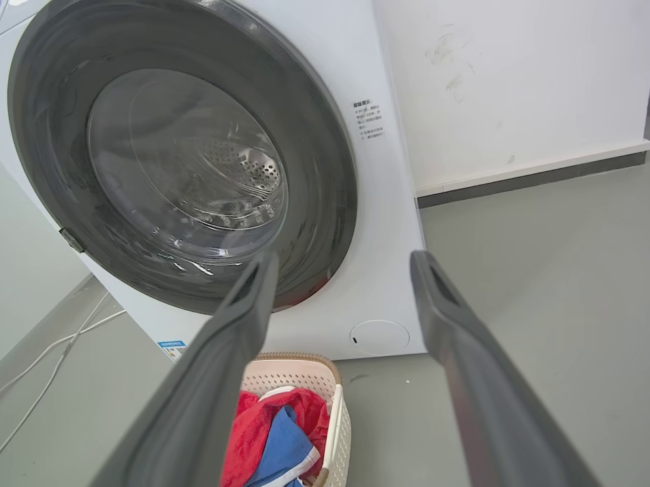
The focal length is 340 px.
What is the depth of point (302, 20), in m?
0.351
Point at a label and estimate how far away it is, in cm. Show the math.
Position in the image: (369, 114)
Opposite edges: (365, 99), (373, 137)
Size in pixels = √((373 − 365)² + (137 − 99)²) = 39 px
Actual size ≈ 4.5 cm
Depth = focal length × actual size ÷ size in pixels = 340 × 4.5 ÷ 39 = 39.2 cm
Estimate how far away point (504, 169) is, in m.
1.025
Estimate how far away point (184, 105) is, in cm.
43.8
